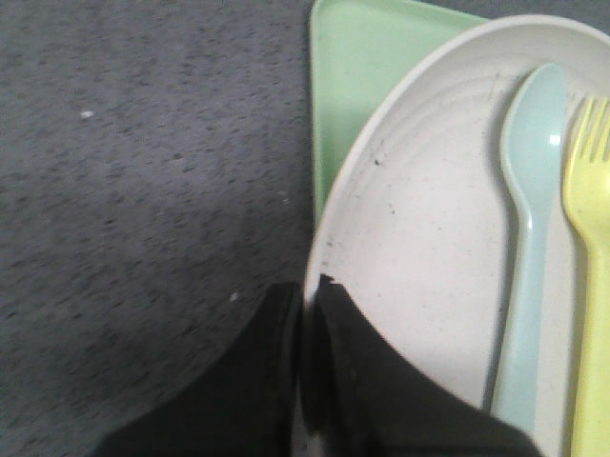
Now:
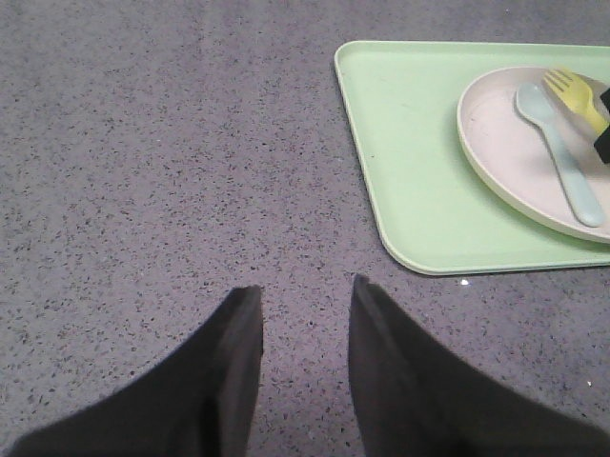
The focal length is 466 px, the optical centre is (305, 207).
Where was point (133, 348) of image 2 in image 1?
out of view
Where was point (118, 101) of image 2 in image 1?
out of view
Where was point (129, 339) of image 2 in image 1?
out of view
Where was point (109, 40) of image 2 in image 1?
out of view
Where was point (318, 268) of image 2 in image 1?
hidden
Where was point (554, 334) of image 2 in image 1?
out of view
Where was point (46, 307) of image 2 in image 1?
out of view
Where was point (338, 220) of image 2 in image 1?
hidden
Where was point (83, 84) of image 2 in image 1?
out of view
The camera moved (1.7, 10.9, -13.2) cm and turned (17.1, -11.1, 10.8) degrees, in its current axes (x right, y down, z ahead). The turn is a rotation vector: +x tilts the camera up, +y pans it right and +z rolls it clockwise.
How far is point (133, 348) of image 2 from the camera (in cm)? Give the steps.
Same point in image 1: out of view, so can't triangulate
Estimated depth: about 26.9 cm
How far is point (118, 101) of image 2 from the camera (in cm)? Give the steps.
Same point in image 1: out of view, so can't triangulate
Estimated depth: about 39.6 cm
